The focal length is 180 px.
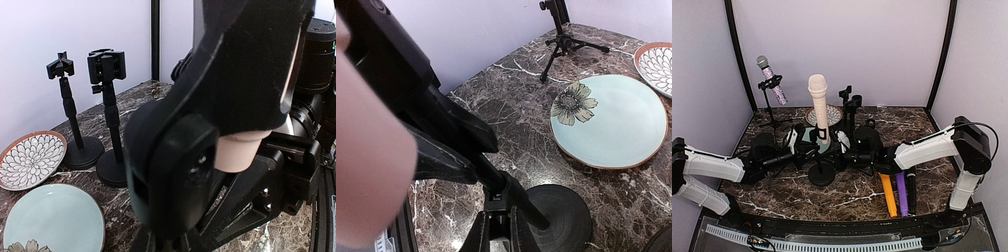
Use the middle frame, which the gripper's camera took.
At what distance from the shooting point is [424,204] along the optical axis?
11.71 inches

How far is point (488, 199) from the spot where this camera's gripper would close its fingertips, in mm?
13

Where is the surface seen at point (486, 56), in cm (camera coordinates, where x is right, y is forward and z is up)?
(-4.4, 59.1, 24.1)

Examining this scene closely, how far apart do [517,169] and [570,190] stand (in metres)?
0.096

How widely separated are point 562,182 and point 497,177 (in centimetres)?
16.8

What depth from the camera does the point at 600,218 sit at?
177 millimetres

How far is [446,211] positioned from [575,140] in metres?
0.236

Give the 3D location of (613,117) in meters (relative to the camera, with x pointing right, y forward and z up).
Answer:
(0.184, 0.250, 0.015)

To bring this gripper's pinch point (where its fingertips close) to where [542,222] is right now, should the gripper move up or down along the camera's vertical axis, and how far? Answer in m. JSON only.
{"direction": "down", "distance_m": 0.046}

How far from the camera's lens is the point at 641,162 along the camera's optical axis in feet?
0.575

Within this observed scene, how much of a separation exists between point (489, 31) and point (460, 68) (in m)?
0.159

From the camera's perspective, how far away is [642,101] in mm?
234

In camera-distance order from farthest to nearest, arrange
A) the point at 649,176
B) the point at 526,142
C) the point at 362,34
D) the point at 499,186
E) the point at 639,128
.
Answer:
the point at 526,142, the point at 639,128, the point at 649,176, the point at 499,186, the point at 362,34

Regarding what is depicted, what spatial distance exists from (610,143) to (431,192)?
31.6 cm

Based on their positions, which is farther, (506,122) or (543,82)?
(543,82)

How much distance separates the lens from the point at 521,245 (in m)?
0.060

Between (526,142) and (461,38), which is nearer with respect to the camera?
(526,142)

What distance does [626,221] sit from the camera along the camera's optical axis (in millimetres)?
158

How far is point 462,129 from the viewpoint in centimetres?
7.4

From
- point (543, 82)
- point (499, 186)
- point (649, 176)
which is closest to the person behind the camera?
point (499, 186)

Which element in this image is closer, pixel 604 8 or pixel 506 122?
pixel 506 122

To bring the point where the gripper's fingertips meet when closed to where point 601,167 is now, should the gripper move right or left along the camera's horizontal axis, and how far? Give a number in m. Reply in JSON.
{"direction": "right", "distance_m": 0.128}

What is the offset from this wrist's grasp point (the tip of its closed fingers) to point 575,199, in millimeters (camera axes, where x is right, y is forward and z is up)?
(89, 94, -34)

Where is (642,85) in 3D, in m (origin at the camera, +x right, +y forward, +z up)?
(0.251, 0.241, 0.072)

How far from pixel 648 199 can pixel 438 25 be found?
629 mm

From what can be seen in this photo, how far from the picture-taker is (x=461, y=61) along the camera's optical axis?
0.564m

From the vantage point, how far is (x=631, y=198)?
0.172m
